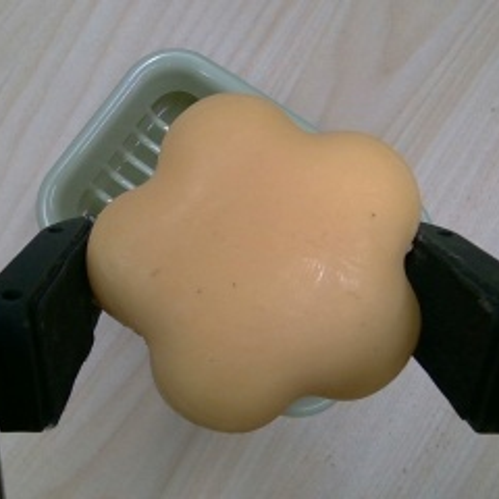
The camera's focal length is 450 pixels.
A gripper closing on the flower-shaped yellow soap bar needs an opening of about 0.06 metres.
